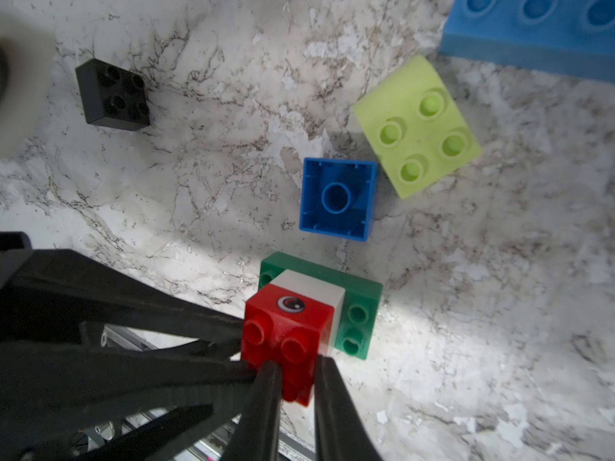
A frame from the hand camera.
Question: How big is the gap between the gripper tips and the curved lime brick near (418, 133) in millimetres?
Answer: It measures 99 millimetres.

